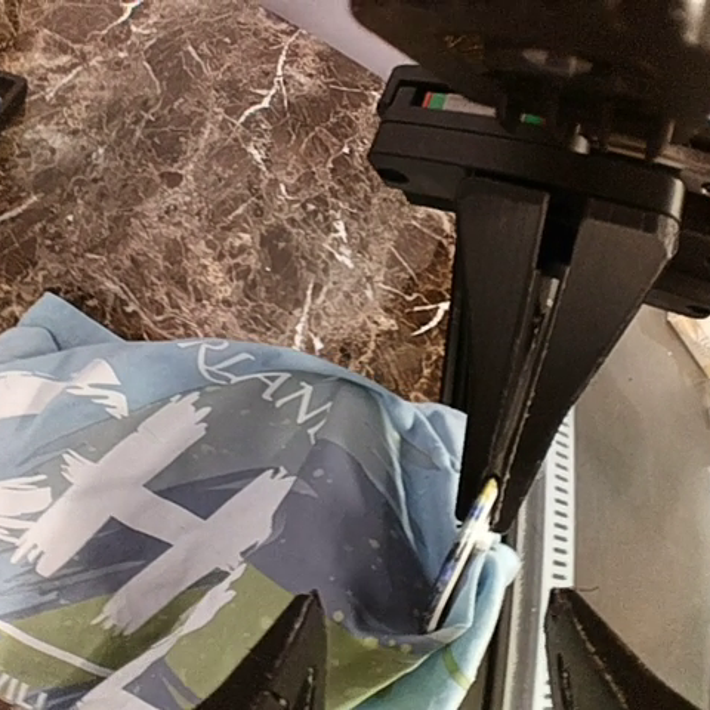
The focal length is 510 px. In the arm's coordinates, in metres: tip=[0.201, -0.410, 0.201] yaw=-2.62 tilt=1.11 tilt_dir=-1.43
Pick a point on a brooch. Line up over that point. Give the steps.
Brooch: at (469, 552)
Spot straight below the gripper: (381, 623)
Offset right in the picture ≈ 0.008 m
Offset up in the picture ≈ 0.015 m
Picture right, in the arm's axes = (cos(yaw), sin(yaw)) = (cos(-2.62), sin(-2.62)) = (-0.867, -0.498)
Picture up, in the arm's axes = (-sin(yaw), cos(yaw)) = (0.498, -0.867)
Move = offset right * picture right + offset up * picture up = 0.008 * (-0.867, -0.498) + 0.015 * (0.498, -0.867) = (0.001, -0.017) m
New position = tip + move = (0.201, -0.410) + (0.001, -0.017) = (0.202, -0.427) m
Length of the move = sqrt(0.001^2 + (-0.017)^2) = 0.017 m
Already lined up (within 0.02 m)? 0.017 < 0.02, so yes
